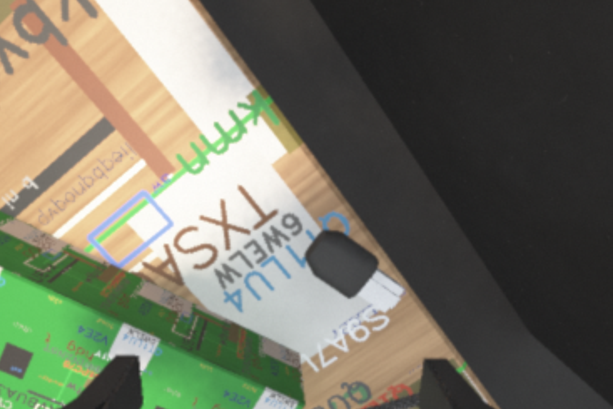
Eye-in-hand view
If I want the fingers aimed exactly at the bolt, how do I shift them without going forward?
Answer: 0.044 m to the right, 0.055 m down
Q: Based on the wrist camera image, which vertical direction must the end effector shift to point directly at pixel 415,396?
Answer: down
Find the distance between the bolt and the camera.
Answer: 0.190 m
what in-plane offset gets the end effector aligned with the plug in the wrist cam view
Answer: 0.025 m to the right, 0.009 m up
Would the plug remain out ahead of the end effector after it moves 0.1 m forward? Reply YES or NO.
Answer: NO
